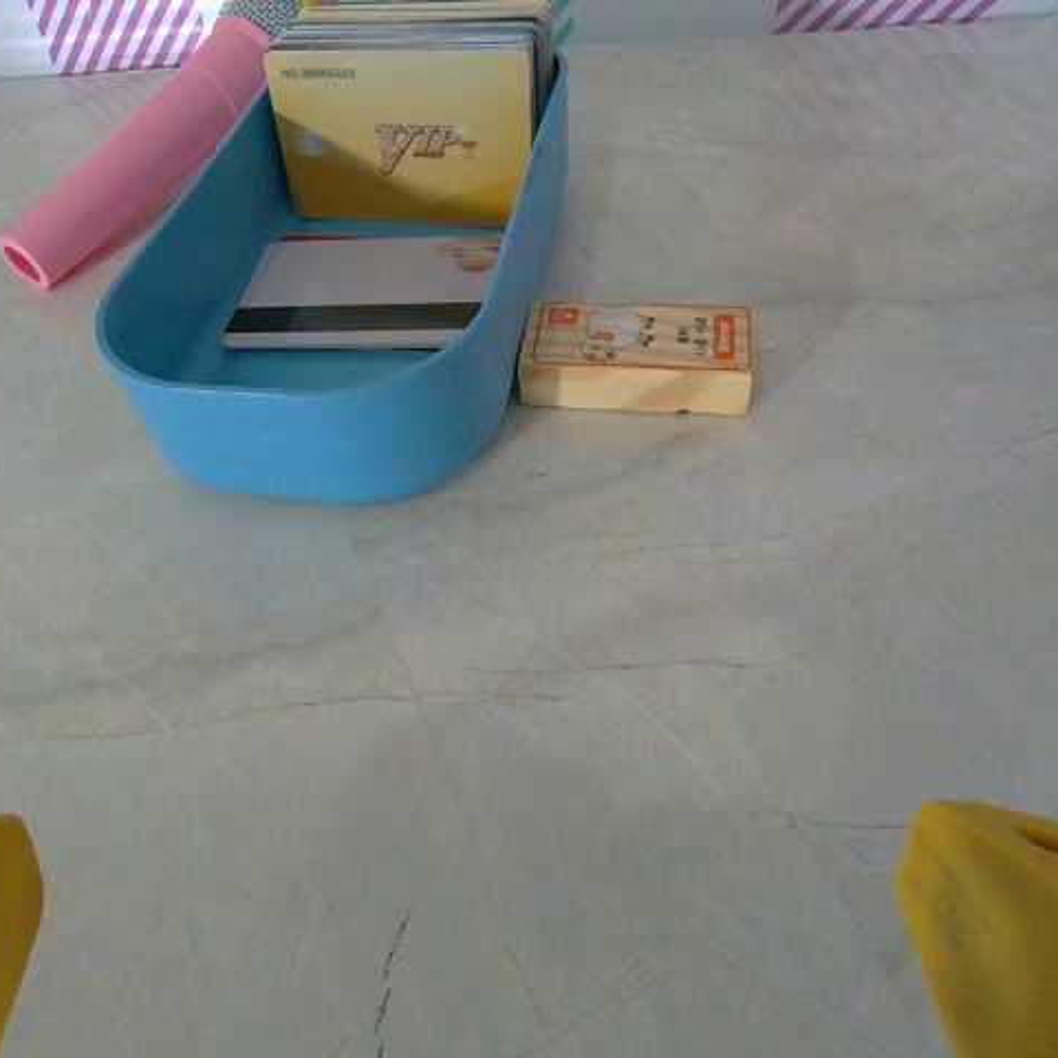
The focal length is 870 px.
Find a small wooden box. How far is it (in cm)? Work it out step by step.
Position in the image: (618, 358)
Endpoints: (524, 352), (753, 362)
Apparent size = sqrt((753 - 524)^2 + (362 - 352)^2) = 229 px
Actual size: about 5.9 cm
Depth = focal length * actual size / apparent size = 870 * 5.9 / 229 = 22.4 cm
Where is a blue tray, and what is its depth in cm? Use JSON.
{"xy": [294, 424], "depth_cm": 19.4}
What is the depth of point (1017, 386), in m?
0.225
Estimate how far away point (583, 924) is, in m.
0.154
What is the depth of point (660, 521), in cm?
21.0
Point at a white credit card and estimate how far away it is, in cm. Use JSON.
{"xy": [347, 292], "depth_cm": 27.4}
